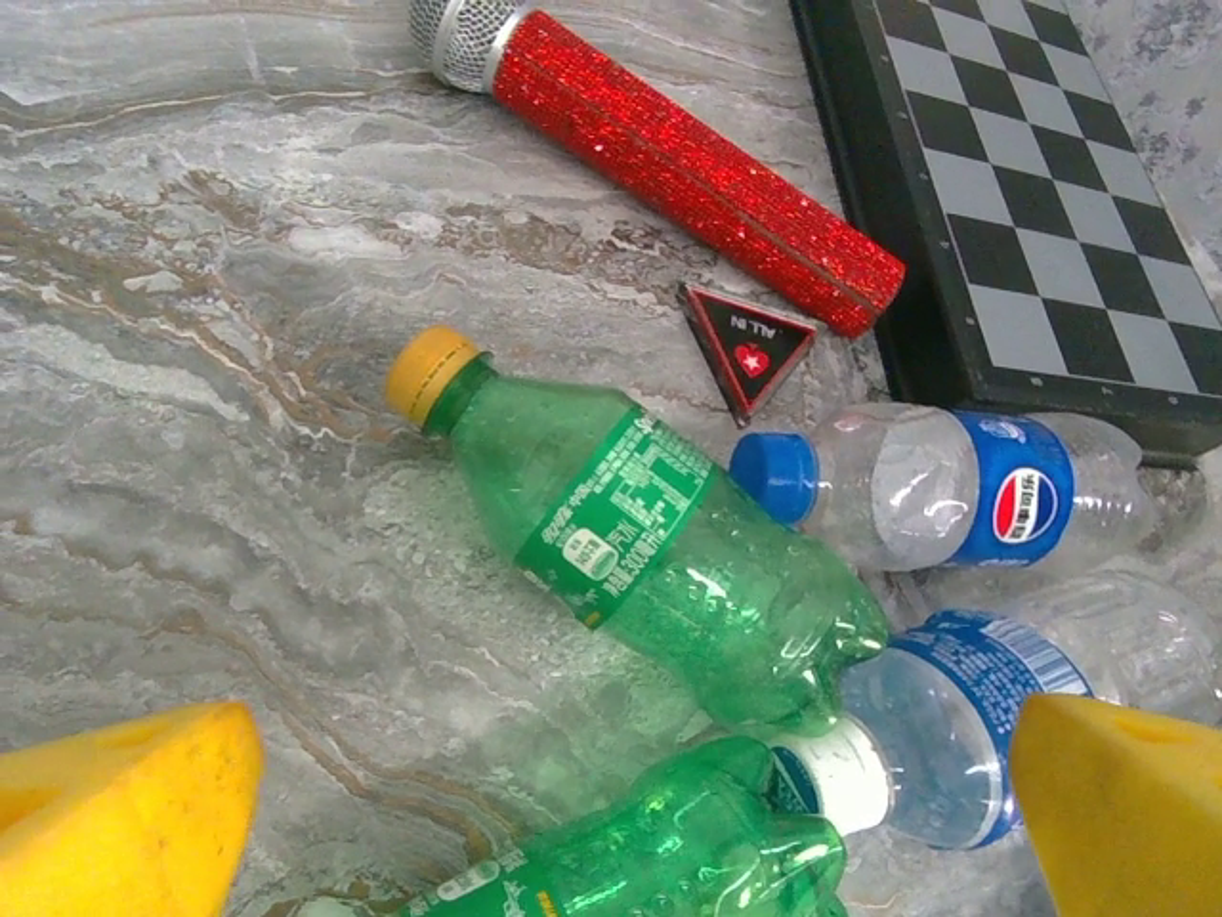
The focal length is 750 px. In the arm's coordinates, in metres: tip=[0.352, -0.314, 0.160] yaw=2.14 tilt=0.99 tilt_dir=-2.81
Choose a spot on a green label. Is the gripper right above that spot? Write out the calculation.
Green label: at (638, 491)
Where the gripper would land: (462, 811)
Error right in the picture ≈ 0.029 m
Error up in the picture ≈ 0.074 m
Picture right, in the arm's axes = (cos(yaw), sin(yaw)) = (cos(2.14), sin(2.14)) = (-0.539, 0.842)
Picture up, in the arm's axes = (-sin(yaw), cos(yaw)) = (-0.842, -0.539)
Move = error right × picture right + error up × picture up = 0.029 × (-0.539, 0.842) + 0.074 × (-0.842, -0.539) = (-0.078, -0.015) m
Goal = tip + move = (0.352, -0.314) + (-0.078, -0.015) = (0.274, -0.329) m
Length of the move = √((-0.078)² + (-0.015)²) = 0.079 m
Lined up (within 0.02 m)? 0.079 ≥ 0.02, so no
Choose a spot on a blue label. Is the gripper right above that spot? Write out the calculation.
Blue label: at (1024, 463)
Where the gripper would land: (462, 811)
Error right in the picture ≈ 0.168 m
Error up in the picture ≈ 0.107 m
Picture right, in the arm's axes = (cos(yaw), sin(yaw)) = (cos(2.14), sin(2.14)) = (-0.539, 0.842)
Picture up, in the arm's axes = (-sin(yaw), cos(yaw)) = (-0.842, -0.539)
Move = error right × picture right + error up × picture up = 0.168 × (-0.539, 0.842) + 0.107 × (-0.842, -0.539) = (-0.181, 0.084) m
Goal = tip + move = (0.352, -0.314) + (-0.181, 0.084) = (0.171, -0.230) m
Length of the move = √((-0.181)² + 0.084²) = 0.200 m
Lined up (within 0.02 m)? 0.200 ≥ 0.02, so no
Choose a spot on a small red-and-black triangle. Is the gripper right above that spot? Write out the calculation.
Small red-and-black triangle: at (753, 344)
Where the gripper would land: (462, 811)
Error right in the picture ≈ 0.098 m
Error up in the picture ≈ 0.176 m
Picture right, in the arm's axes = (cos(yaw), sin(yaw)) = (cos(2.14), sin(2.14)) = (-0.539, 0.842)
Picture up, in the arm's axes = (-sin(yaw), cos(yaw)) = (-0.842, -0.539)
Move = error right × picture right + error up × picture up = 0.098 × (-0.539, 0.842) + 0.176 × (-0.842, -0.539) = (-0.201, -0.012) m
Goal = tip + move = (0.352, -0.314) + (-0.201, -0.012) = (0.151, -0.326) m
Length of the move = √((-0.201)² + (-0.012)²) = 0.201 m
Lined up (within 0.02 m)? 0.201 ≥ 0.02, so no
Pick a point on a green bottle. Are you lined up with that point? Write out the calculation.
Green bottle: at (604, 505)
Where the gripper would land: (462, 811)
Error right in the picture ≈ 0.021 m
Error up in the picture ≈ 0.070 m
Picture right, in the arm's axes = (cos(yaw), sin(yaw)) = (cos(2.14), sin(2.14)) = (-0.539, 0.842)
Picture up, in the arm's axes = (-sin(yaw), cos(yaw)) = (-0.842, -0.539)
Move = error right × picture right + error up × picture up = 0.021 × (-0.539, 0.842) + 0.070 × (-0.842, -0.539) = (-0.070, -0.020) m
Goal = tip + move = (0.352, -0.314) + (-0.070, -0.020) = (0.282, -0.334) m
Length of the move = √((-0.070)² + (-0.020)²) = 0.073 m
Lined up (within 0.02 m)? 0.073 ≥ 0.02, so no
